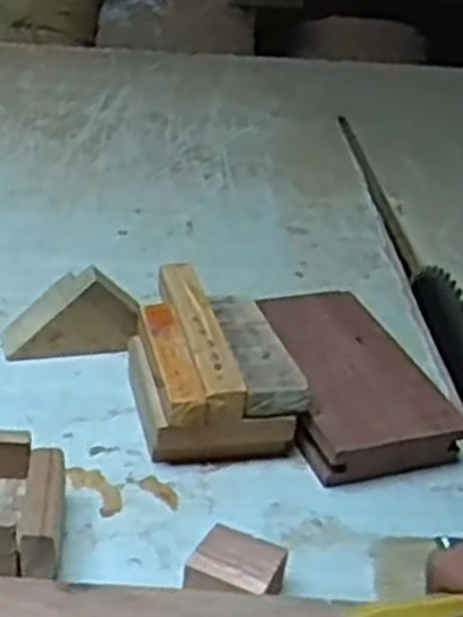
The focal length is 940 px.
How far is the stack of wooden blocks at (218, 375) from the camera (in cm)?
62.6
